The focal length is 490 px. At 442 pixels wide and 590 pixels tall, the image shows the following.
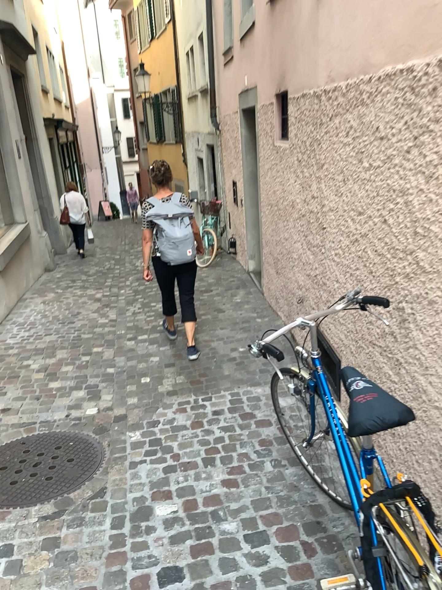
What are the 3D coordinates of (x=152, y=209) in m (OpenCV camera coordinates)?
(-0.52, -0.60, 3.77)

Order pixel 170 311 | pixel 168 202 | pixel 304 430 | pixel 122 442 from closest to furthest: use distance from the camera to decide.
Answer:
1. pixel 304 430
2. pixel 122 442
3. pixel 168 202
4. pixel 170 311

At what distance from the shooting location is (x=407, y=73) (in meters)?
1.70

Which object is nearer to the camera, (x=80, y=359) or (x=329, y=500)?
(x=329, y=500)

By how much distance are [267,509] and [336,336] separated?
111 cm

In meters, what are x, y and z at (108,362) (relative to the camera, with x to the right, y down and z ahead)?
(-0.94, 0.62, 4.14)

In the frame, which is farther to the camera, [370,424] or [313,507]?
[313,507]

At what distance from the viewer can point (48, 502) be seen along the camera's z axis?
2.34m

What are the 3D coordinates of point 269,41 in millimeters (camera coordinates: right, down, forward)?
(418, -2092, 4160)

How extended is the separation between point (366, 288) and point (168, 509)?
137cm

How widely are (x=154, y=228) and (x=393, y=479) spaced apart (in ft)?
9.12

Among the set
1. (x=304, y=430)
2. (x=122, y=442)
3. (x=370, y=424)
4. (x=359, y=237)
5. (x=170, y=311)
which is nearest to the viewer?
(x=370, y=424)

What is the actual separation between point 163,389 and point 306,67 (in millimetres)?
2361

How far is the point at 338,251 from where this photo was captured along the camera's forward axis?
2.71m

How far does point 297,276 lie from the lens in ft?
12.3

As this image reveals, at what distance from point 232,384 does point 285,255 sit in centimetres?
120

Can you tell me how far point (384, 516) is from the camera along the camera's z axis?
127cm

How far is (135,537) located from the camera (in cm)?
208

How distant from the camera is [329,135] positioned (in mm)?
2727

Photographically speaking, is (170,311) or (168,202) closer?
(168,202)

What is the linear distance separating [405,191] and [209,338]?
2.90 m

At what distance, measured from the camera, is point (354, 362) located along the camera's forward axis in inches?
104

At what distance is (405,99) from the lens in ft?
5.69
